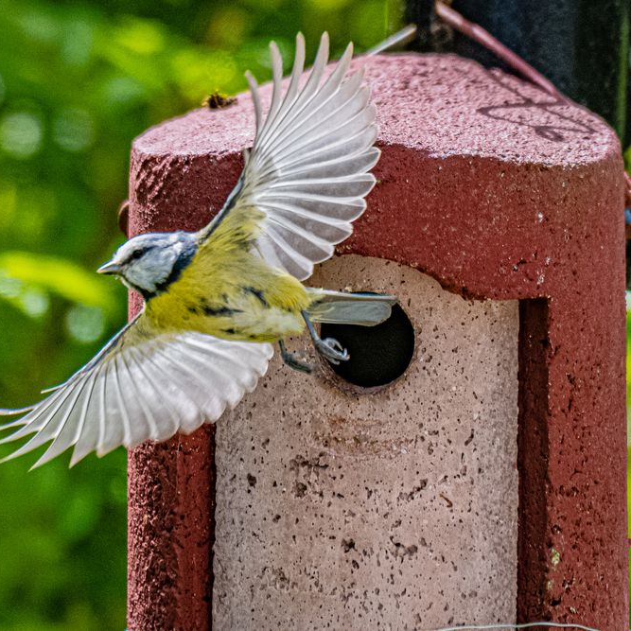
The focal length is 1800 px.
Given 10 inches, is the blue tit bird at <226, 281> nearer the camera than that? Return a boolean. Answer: false
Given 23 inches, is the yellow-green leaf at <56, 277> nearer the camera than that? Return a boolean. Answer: false
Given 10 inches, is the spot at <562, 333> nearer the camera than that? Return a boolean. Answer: false
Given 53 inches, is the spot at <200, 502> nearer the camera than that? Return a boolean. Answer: true
